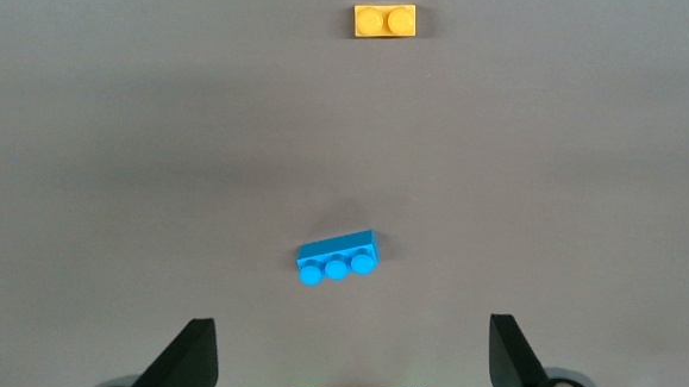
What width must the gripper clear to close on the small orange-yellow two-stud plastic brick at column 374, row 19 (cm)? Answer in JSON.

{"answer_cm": 3.1}

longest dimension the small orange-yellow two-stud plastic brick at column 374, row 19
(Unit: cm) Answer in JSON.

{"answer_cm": 6.0}

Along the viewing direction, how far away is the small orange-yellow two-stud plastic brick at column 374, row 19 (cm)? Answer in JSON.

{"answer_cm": 46.3}

